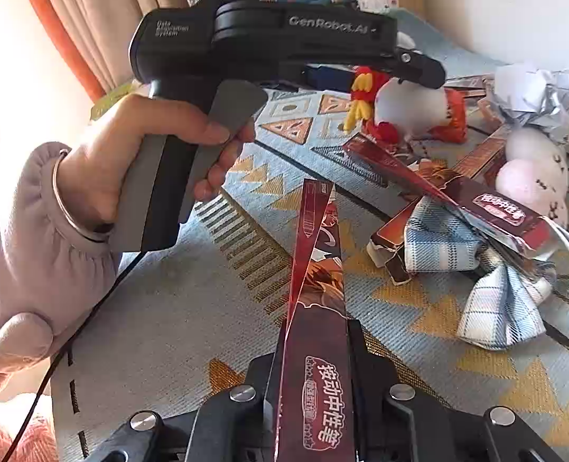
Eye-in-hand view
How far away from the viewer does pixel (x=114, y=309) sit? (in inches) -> 7.3 inches
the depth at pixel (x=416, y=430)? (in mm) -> 58 millimetres
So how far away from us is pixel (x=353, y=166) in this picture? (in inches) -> 8.4 inches
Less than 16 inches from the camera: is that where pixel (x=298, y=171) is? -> yes
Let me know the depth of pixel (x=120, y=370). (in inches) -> 5.9 inches
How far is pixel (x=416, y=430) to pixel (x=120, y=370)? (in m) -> 0.155 metres
